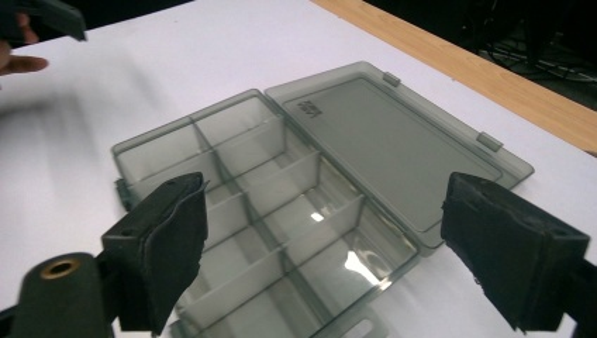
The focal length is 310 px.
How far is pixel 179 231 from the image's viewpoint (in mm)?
77

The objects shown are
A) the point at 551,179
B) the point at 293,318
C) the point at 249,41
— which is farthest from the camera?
the point at 249,41

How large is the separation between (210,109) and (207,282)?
141 mm

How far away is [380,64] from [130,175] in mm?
298

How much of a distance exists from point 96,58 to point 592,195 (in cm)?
54.7

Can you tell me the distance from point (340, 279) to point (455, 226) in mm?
129

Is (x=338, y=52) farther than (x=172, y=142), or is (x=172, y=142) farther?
(x=338, y=52)

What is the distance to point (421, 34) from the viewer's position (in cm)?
45.1

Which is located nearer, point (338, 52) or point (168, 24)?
point (338, 52)

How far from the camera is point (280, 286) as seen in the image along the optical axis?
0.202 meters

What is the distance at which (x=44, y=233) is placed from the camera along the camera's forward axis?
0.235 meters

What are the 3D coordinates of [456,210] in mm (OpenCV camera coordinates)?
(47, 12, 89)

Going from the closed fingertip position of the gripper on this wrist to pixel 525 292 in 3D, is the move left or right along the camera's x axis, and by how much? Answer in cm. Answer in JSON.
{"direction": "right", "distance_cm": 4.1}

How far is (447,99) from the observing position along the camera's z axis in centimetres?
32.4

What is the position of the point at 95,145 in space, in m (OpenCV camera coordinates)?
(-0.197, -0.022, 0.295)

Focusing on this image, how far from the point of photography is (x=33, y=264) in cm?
21.9

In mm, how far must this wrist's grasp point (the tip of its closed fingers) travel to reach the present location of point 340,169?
106

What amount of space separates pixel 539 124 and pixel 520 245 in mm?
332

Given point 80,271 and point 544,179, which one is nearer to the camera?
point 80,271

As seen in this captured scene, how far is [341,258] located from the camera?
0.214m

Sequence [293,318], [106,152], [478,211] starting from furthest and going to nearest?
[106,152] → [293,318] → [478,211]

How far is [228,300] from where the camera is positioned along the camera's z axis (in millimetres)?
179

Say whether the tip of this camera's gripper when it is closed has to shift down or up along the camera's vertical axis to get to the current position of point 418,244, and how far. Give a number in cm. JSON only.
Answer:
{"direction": "down", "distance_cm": 3.8}

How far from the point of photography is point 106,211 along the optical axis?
0.808ft

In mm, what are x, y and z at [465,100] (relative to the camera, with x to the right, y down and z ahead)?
(176, -72, 320)

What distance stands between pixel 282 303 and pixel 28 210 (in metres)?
0.222

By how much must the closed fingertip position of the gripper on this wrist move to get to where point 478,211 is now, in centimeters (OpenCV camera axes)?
(3.9, 0.5, -3.2)
